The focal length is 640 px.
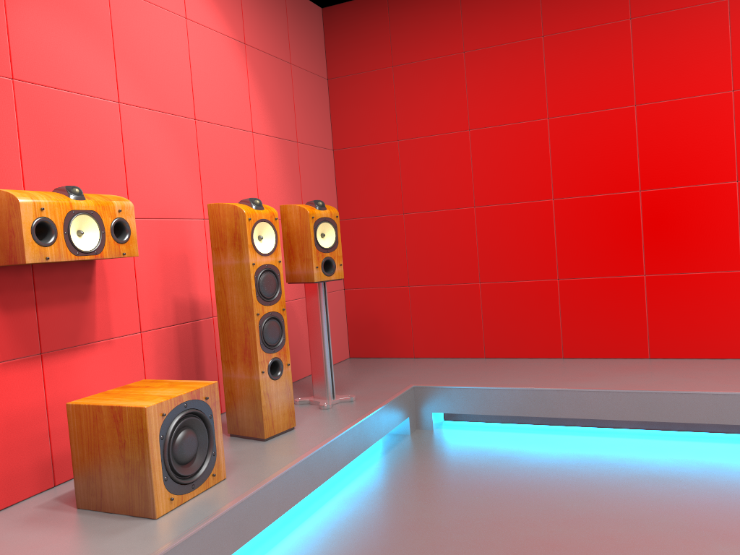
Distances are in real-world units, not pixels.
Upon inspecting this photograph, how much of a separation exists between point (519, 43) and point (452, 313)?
1772 millimetres

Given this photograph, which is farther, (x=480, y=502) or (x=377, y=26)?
(x=377, y=26)

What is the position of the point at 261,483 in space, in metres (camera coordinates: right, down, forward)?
(-0.38, 0.72, 2.25)

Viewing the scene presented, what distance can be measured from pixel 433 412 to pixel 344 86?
7.73ft

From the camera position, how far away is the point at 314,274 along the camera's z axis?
3.20 meters

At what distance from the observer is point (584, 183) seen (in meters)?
3.90

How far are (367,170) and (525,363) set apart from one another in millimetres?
1689

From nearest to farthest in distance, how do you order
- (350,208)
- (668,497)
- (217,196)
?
(668,497)
(217,196)
(350,208)

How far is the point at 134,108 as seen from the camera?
2844 mm

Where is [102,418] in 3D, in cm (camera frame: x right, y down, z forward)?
(-86, 46, 207)

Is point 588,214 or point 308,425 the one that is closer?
point 308,425

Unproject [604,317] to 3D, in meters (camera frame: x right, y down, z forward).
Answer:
(1.43, 0.25, 3.91)

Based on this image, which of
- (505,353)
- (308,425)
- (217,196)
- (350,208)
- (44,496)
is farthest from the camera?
(350,208)

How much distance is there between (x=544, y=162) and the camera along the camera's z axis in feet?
13.1

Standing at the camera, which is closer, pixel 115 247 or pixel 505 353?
pixel 115 247

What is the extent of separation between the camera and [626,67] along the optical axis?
375cm

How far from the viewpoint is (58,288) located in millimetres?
2440

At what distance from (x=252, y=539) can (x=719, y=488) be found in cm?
182

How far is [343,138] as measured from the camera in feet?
14.9

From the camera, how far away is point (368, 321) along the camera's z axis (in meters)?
4.57

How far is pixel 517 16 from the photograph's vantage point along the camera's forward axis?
3987mm

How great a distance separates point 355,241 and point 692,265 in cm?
216

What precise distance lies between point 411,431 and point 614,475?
1151 millimetres
